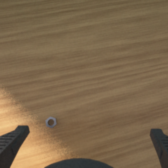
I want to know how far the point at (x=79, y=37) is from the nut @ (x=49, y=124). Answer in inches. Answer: 5.3 in
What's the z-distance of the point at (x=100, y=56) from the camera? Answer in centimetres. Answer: 22.3 cm
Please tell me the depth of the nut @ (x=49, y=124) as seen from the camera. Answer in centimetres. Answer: 19.8 cm
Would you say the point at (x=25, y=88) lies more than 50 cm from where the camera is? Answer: Nope
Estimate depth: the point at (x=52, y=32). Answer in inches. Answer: 9.2 in
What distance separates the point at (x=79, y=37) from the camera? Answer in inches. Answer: 9.1 in
